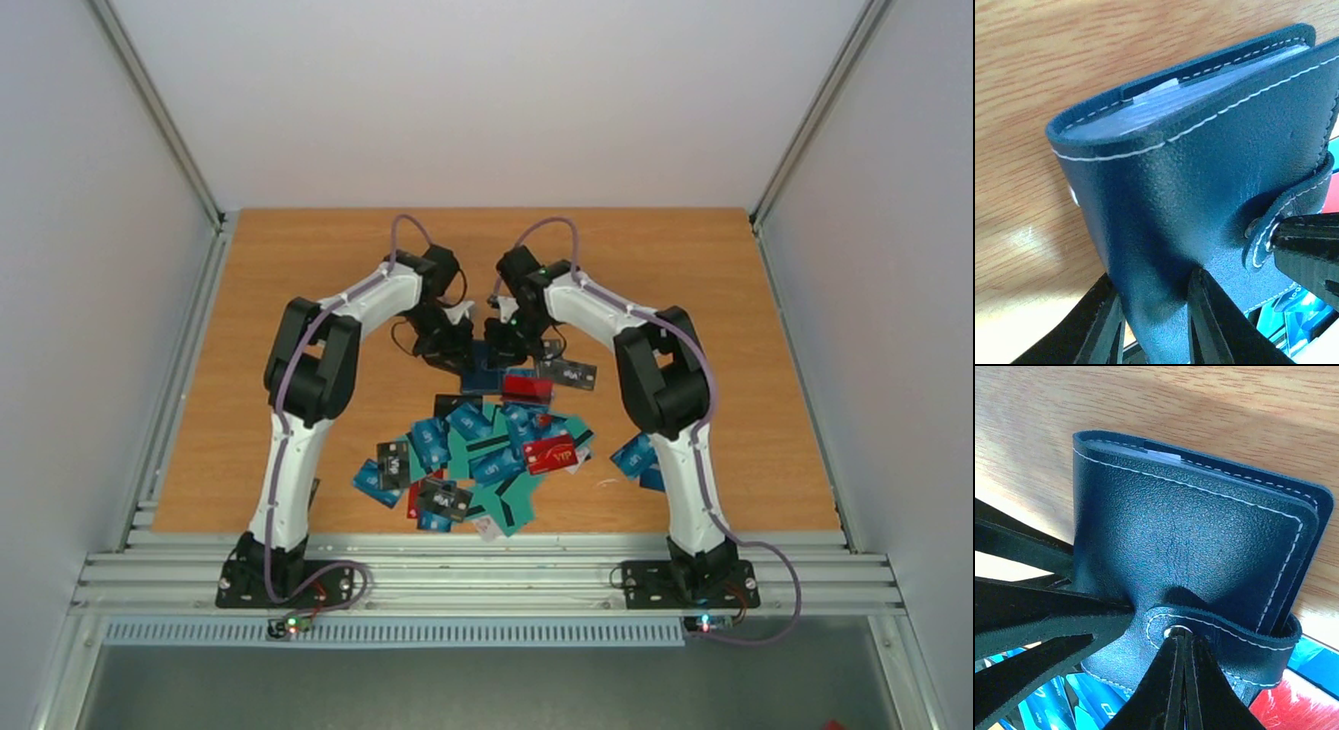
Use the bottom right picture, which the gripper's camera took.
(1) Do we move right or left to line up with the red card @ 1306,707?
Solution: Right, I think.
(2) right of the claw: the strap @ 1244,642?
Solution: yes
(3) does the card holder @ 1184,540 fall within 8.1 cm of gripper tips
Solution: yes
